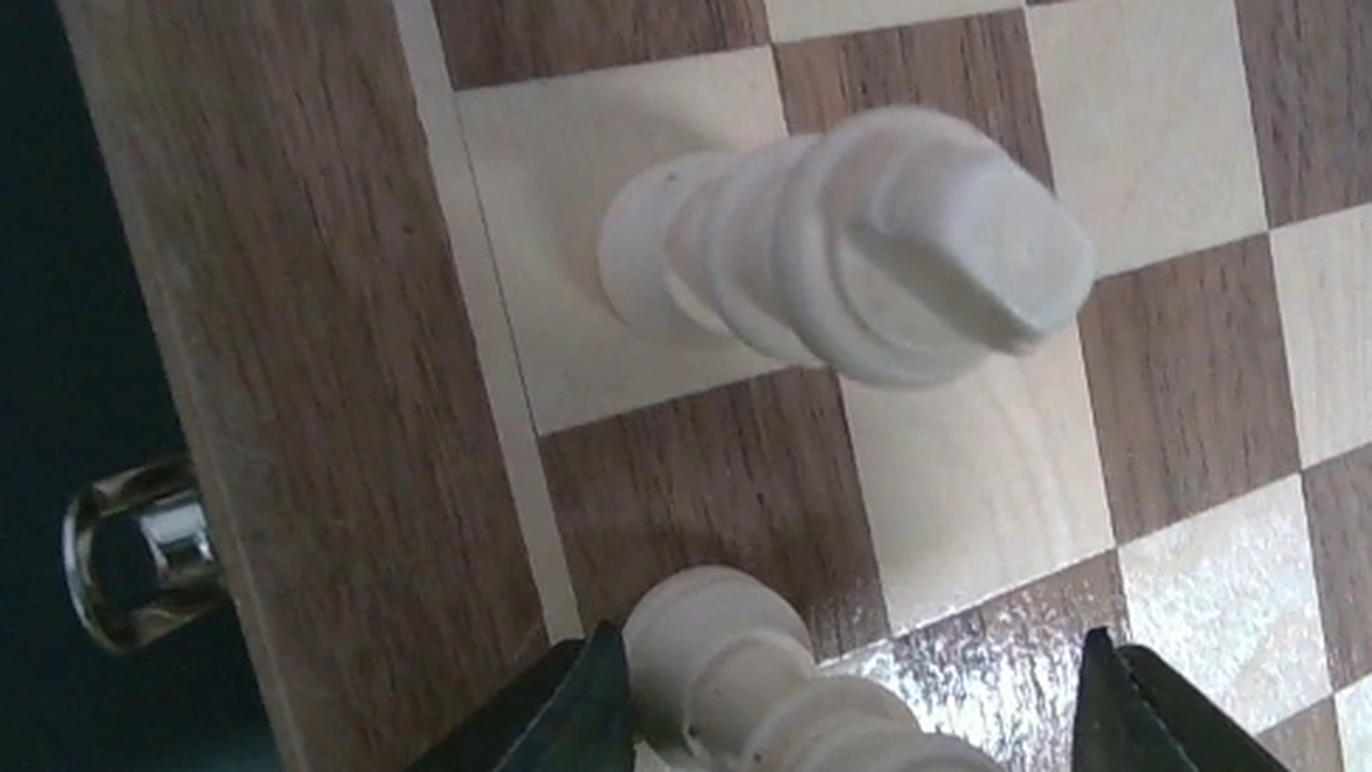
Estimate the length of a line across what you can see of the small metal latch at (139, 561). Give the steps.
Physical size ≈ 1.4 cm
Edge pixels: (115, 475), (160, 635)
Size in pixels = √((160 − 115)² + (635 − 475)²) = 166 px
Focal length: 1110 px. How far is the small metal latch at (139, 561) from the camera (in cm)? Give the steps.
Distance = focal length × physical size / size in pixels = 1110 × 1.4 / 166 = 9.4 cm
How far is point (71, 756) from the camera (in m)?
0.103
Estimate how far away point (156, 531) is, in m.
0.094
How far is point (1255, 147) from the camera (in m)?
0.133
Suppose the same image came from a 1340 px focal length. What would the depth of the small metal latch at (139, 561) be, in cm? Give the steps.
Distance = focal length × physical size / size in pixels = 1340 × 1.4 / 166 = 11.3 cm
